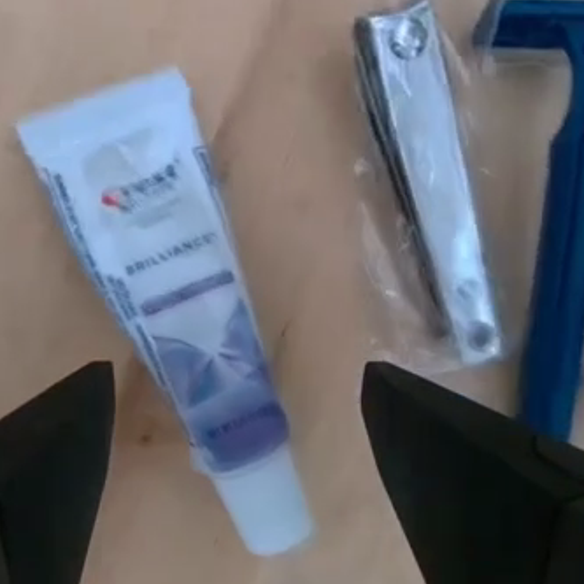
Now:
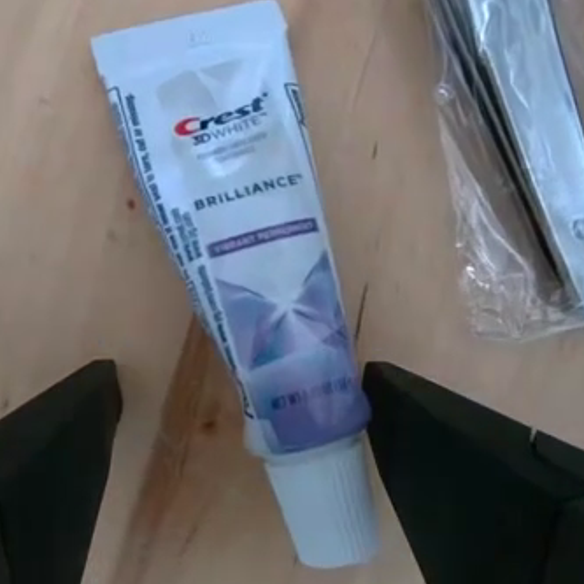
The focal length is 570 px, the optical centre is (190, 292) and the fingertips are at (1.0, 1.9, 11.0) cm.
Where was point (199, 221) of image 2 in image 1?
[131, 285]
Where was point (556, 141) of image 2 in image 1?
[449, 216]
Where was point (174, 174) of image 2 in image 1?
[105, 243]
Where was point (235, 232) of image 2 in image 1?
[163, 291]
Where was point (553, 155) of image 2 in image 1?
[446, 227]
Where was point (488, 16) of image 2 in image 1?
[399, 106]
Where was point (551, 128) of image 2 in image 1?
[446, 205]
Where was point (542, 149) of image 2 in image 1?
[437, 222]
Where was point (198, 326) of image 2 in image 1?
[138, 366]
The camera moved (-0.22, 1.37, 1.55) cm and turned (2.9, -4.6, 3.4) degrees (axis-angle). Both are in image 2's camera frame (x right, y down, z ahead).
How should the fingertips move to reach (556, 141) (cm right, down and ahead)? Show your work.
In image 1: (449, 216)
Lens distortion: small
Corrected for the turn = (449, 216) rotated by (-2.9, 4.6, -3.4) degrees = (500, 226)
Parallax in y = 226 − 141 = 85 px
Pixels from centre = 226 − 292 = -66 px
Depth = (focal length × move down − pixels from centre × move ahead) / parallax = (570 × 1.37 − (-66) × 1.55) / 85 = (780.9 − (-102.3)) / 85 = 883.2 / 85 = 10.4 cm
Right of the camera = (x − centre x) × depth / focal length = (556 − 190) × 10.4 / 570 = 6.7 cm
Down from the camera = (y − centre y) × depth / focal length = (141 − 292) × 10.4 / 570 = -2.8 cm
Offset = (right, down, depth) − fingertips = (6.7, -2.8, 10.4) − (1.0, 1.9, 11.0) = (5.7, -4.7, -0.6) cm
Between the fingers? no
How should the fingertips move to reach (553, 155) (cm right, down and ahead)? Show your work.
In image 1: (446, 227)
Lens distortion: small
Corrected for the turn = (446, 227) rotated by (-2.9, 4.6, -3.4) degrees = (498, 237)
Parallax in y = 237 − 155 = 82 px
Pixels from centre = 237 − 292 = -55 px
Depth = (focal length × move down − pixels from centre × move ahead) / parallax = (570 × 1.37 − (-55) × 1.55) / 82 = (780.9 − (-85.25)) / 82 = 866.15 / 82 = 10.6 cm
Right of the camera = (x − centre x) × depth / focal length = (553 − 190) × 10.6 / 570 = 6.8 cm
Down from the camera = (y − centre y) × depth / focal length = (155 − 292) × 10.6 / 570 = -2.5 cm
Offset = (right, down, depth) − fingertips = (6.8, -2.5, 10.6) − (1.0, 1.9, 11.0) = (5.8, -4.4, -0.4) cm
Between the fingers? no
